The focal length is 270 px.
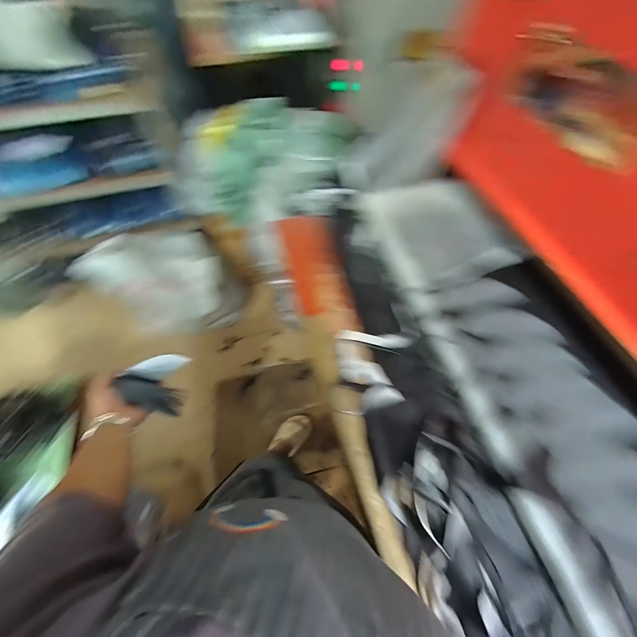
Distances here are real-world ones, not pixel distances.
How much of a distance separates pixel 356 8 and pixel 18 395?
1448 mm

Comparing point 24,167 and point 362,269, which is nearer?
point 362,269

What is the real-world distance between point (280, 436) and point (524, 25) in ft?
4.622

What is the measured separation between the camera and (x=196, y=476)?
4.139 ft

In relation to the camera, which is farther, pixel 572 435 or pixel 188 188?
pixel 188 188

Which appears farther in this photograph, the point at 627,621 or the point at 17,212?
the point at 17,212

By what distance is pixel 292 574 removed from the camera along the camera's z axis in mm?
188

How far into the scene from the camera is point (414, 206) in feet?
2.149

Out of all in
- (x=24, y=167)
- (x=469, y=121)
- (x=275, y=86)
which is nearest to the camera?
(x=469, y=121)

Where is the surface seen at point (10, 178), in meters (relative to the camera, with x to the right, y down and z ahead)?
(-1.203, -0.545, 1.052)

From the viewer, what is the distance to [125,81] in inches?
39.17

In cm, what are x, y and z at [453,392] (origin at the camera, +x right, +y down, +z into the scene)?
(24.0, 13.1, 47.9)

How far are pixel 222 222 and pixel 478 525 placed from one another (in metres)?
1.453

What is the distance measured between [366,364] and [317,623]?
364 mm

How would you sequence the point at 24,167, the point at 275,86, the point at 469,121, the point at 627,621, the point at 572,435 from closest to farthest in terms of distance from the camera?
the point at 627,621 → the point at 572,435 → the point at 469,121 → the point at 24,167 → the point at 275,86

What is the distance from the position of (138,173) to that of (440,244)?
1342 millimetres

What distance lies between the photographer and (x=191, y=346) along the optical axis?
154.8 cm

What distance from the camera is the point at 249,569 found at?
0.185 m

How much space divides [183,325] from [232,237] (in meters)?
0.560

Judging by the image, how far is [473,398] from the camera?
0.463 meters

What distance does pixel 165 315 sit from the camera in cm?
147.9

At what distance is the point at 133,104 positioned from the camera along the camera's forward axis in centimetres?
105.0

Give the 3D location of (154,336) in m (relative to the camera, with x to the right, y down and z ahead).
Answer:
(-0.919, 0.103, 1.512)
